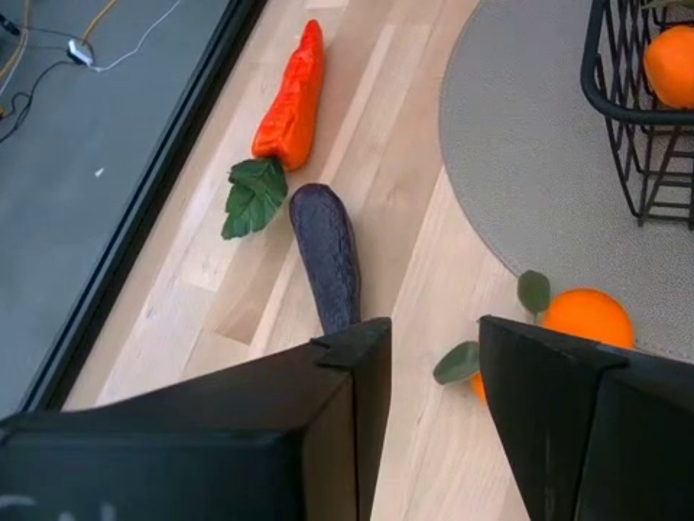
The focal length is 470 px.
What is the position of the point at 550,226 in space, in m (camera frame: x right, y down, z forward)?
(0.126, -0.021, 0.280)

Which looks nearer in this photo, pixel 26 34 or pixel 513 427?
pixel 513 427

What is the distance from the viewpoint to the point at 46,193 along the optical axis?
1883 millimetres

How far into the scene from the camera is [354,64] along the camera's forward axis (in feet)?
1.379

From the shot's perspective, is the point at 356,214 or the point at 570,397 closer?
the point at 570,397

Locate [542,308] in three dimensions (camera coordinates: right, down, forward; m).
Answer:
(0.108, 0.027, 0.249)

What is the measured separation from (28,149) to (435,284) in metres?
2.290

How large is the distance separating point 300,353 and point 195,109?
0.433 m

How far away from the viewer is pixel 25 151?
2.069 metres

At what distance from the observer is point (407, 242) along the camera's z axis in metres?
0.318

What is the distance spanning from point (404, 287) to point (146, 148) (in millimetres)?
1694

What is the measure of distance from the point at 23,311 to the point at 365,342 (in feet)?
6.286

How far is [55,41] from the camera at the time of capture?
7.177 feet

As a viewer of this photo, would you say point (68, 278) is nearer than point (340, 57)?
No

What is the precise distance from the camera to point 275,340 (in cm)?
32.6

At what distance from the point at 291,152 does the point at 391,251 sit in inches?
4.44

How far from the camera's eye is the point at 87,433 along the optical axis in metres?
0.038

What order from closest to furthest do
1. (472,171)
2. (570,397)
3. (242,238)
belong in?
(570,397), (472,171), (242,238)

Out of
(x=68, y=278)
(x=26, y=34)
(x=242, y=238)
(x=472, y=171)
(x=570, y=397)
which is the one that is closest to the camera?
(x=570, y=397)

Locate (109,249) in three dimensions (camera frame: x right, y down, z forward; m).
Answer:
(-0.200, -0.009, 0.416)

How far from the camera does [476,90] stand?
1.152ft

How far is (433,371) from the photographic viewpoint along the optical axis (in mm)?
273

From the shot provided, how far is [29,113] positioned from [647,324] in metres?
2.570
